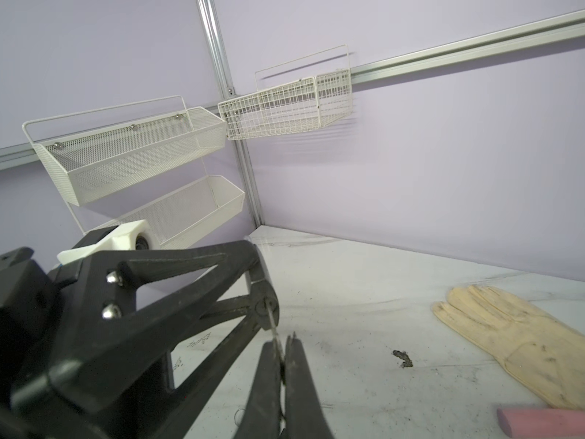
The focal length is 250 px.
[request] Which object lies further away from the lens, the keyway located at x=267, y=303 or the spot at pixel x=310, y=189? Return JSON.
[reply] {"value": "spot at pixel x=310, y=189"}
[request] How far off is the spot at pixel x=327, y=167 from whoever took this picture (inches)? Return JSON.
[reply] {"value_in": 26.5}
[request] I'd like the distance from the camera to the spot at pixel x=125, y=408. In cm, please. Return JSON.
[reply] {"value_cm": 9.7}
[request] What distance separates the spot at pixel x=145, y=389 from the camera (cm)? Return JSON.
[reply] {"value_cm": 10.9}
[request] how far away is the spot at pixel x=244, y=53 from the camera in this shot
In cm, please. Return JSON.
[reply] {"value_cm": 65.5}
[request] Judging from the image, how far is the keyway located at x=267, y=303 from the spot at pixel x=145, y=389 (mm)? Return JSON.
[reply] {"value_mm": 64}
